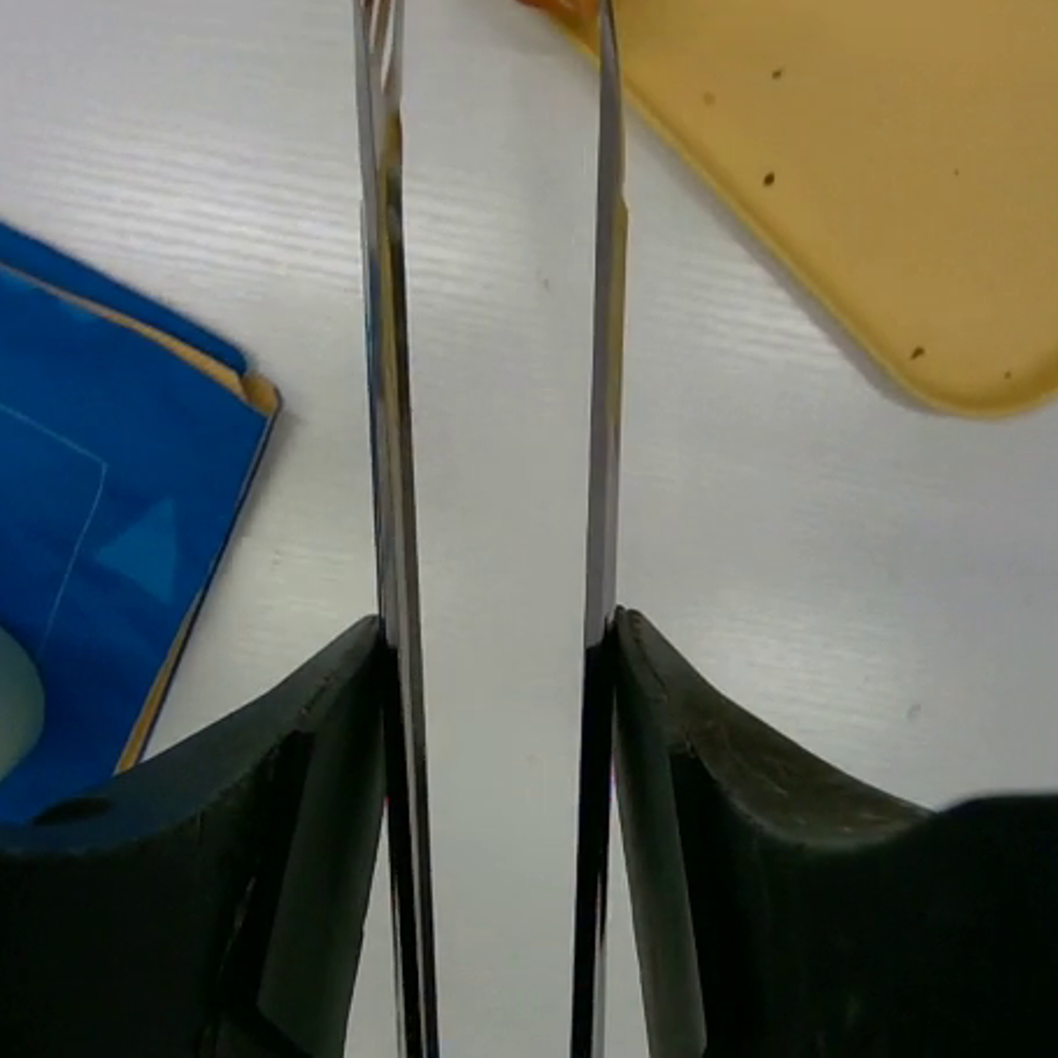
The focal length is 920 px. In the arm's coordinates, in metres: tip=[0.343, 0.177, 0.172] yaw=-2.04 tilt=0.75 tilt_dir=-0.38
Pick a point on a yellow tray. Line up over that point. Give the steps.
Yellow tray: at (987, 140)
Going straight down, the gripper lands at: (561, 510)
Offset right in the picture ≈ 0.123 m
Offset up in the picture ≈ 0.105 m
Picture right, in the arm's axes = (cos(yaw), sin(yaw)) = (cos(-2.04), sin(-2.04)) = (-0.452, -0.892)
Picture up, in the arm's axes = (-sin(yaw), cos(yaw)) = (0.892, -0.452)
Move = offset right · picture right + offset up · picture up = 0.123 · (-0.452, -0.892) + 0.105 · (0.892, -0.452) = (0.038, -0.157) m
New position = tip + move = (0.343, 0.177) + (0.038, -0.157) = (0.381, 0.020) m
Length of the move = √(0.038² + (-0.157)²) = 0.162 m
Already lined up (within 0.02 m)? 0.162 ≥ 0.02, so no
